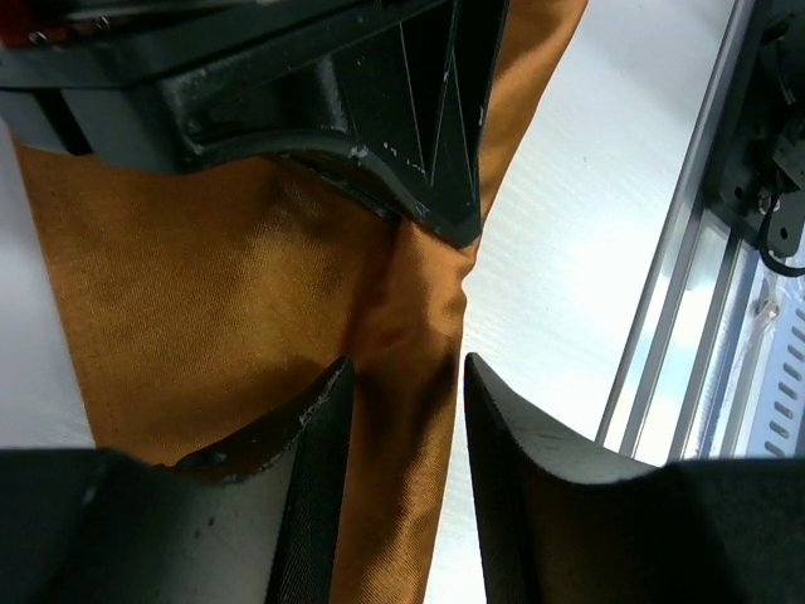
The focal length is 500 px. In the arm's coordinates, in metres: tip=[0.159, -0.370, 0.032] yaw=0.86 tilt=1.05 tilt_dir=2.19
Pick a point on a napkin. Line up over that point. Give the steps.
Napkin: at (415, 415)
Going straight down, the gripper lands at: (400, 366)
Error right in the picture ≈ 0.005 m
Error up in the picture ≈ -0.015 m
Picture right, in the arm's axes = (cos(yaw), sin(yaw)) = (cos(0.86), sin(0.86)) = (0.652, 0.758)
Picture up, in the arm's axes = (-sin(yaw), cos(yaw)) = (-0.758, 0.652)
Move = error right * picture right + error up * picture up = 0.005 * (0.652, 0.758) + (-0.015) * (-0.758, 0.652) = (0.015, -0.006) m
Target = tip + move = (0.159, -0.370) + (0.015, -0.006) = (0.174, -0.376) m
Distance to move = sqrt(0.015^2 + (-0.006)^2) = 0.016 m
Lined up already (within 0.02 m)? 0.016 < 0.02, so yes
